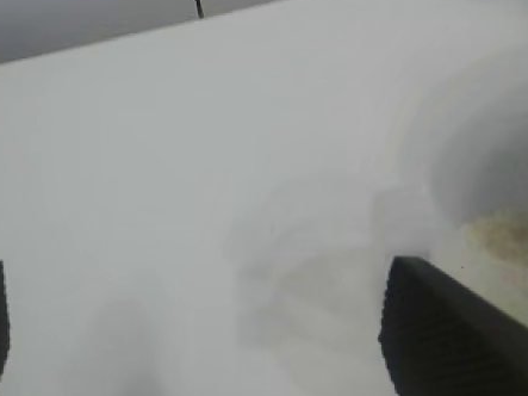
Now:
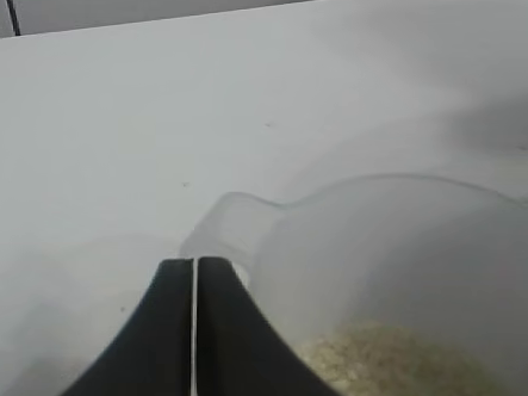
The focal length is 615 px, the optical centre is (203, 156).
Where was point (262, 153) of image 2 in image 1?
[401, 77]
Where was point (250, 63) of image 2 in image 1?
[387, 14]
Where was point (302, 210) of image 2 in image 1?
[433, 113]
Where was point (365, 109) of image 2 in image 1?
[484, 38]
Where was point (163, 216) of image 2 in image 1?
[331, 125]
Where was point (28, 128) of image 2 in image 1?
[226, 76]
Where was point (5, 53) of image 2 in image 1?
[198, 27]
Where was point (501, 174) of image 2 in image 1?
out of view
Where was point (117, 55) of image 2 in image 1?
[281, 19]
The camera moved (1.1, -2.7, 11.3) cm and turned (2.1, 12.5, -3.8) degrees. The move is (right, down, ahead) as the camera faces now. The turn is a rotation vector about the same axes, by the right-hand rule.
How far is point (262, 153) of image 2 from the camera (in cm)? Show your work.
Match in image 1: (401, 77)
Lens distortion: small
Without the rotation = (401, 77) rotated by (-2.1, -12.5, 3.8) degrees = (264, 111)
Shift in y = 111 - 153 = -42 px
Pixels from centre = 111 - 156 = -45 px
Depth = (focal length * move down - pixels from centre * move ahead) / shift = (615 * (-2.7) - (-45) * 11.3) / (-42) = (-1660.5 - (-508.5)) / (-42) = -1152 / (-42) = 27.4 cm
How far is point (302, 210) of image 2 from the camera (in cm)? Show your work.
Match in image 1: (433, 113)
Lens distortion: small
Without the rotation = (433, 113) rotated by (-2.1, -12.5, 3.8) degrees = (291, 148)
Shift in y = 148 - 210 = -62 px
Pixels from centre = 148 - 156 = -8 px
Depth = (focal length * move down - pixels from centre * move ahead) / shift = (615 * (-2.7) - (-8) * 11.3) / (-62) = (-1660.5 - (-90.4)) / (-62) = -1570.1 / (-62) = 25.3 cm
